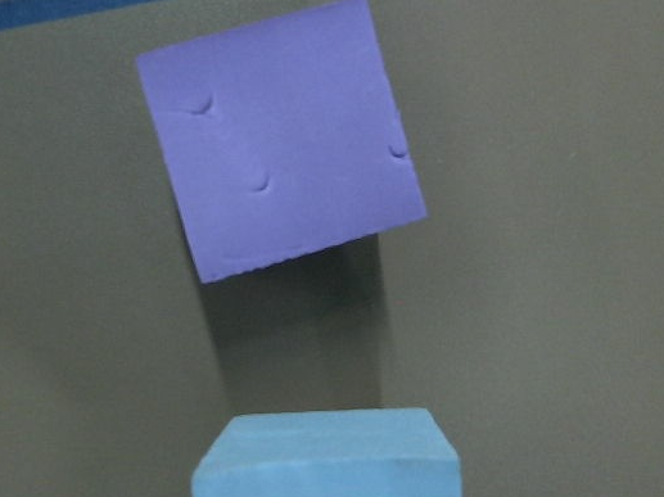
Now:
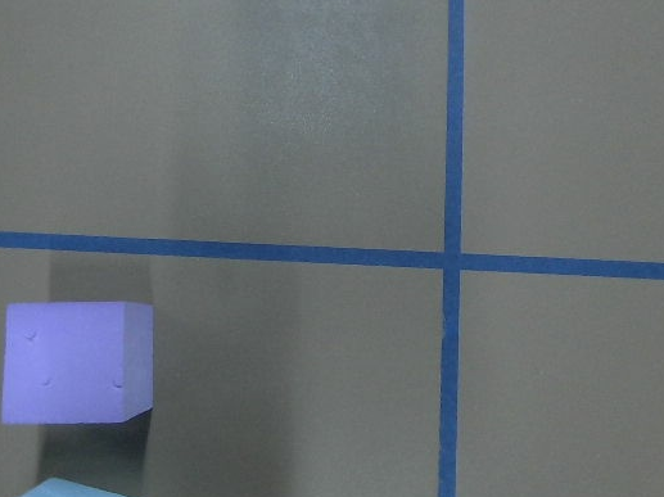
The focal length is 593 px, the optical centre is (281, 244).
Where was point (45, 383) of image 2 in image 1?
[261, 187]
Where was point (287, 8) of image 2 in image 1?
out of view
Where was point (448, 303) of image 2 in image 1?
out of view
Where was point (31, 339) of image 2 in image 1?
[206, 112]
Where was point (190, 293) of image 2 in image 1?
[384, 21]
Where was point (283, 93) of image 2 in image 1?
out of view
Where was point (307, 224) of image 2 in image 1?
out of view
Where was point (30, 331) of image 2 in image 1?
[198, 98]
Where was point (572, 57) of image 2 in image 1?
out of view
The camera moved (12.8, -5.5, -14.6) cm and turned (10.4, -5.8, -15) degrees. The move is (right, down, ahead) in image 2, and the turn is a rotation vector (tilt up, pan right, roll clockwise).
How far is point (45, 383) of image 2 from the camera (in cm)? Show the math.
Same point in image 1: (261, 187)
Lens distortion: small
Without the rotation = (261, 187) rotated by (-10.4, 5.8, 15) degrees = (322, 298)
Disparity in x = 322 - 45 = 277 px
Pixels from centre = 322 - 281 = 41 px
Depth = (focal length × move right - pixels from centre × move ahead) / disparity = (593 × 12.8 - 41 × (-14.6)) / 277 = (7590.4 - (-598.6)) / 277 = 8189 / 277 = 29.6 cm
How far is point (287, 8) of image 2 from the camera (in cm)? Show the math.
Same point in image 1: out of view, so can't triangulate
Depth by eye ≈ 38.3 cm
